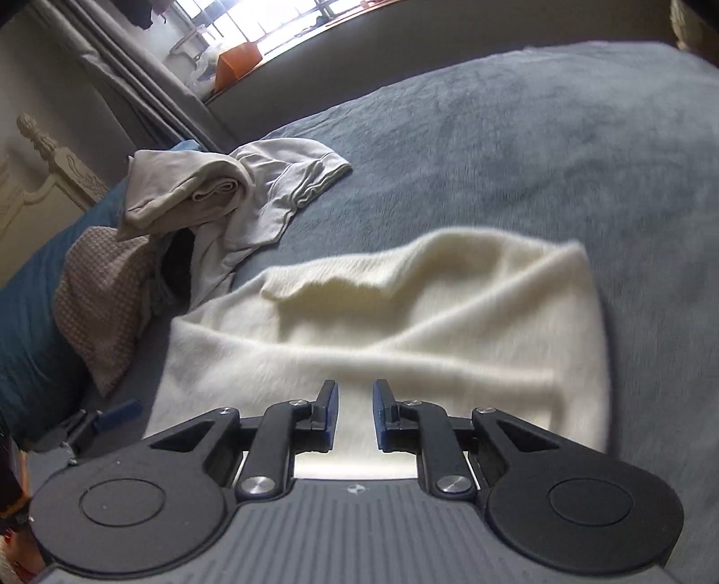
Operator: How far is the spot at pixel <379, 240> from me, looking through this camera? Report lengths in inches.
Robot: 13.5 in or so.
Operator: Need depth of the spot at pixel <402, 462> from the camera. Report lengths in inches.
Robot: That's 7.7 in.
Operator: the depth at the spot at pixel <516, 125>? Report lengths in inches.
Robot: 13.5 in or so.
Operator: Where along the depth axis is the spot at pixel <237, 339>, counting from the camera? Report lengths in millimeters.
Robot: Maybe 332 mm.
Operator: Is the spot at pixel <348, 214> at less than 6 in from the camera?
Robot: no
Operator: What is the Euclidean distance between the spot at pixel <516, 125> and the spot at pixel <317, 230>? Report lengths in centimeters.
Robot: Roughly 29.0 cm.
